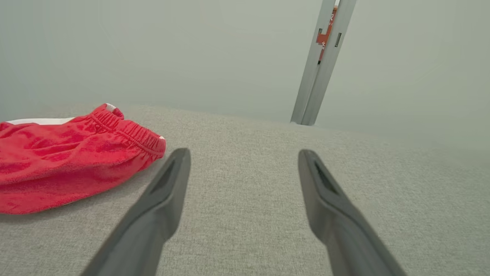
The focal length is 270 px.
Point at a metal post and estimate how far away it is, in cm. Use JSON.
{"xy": [307, 89], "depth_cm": 75.5}
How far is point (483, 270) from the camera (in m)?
0.246
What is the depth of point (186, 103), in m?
0.773
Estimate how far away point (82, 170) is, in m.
0.233
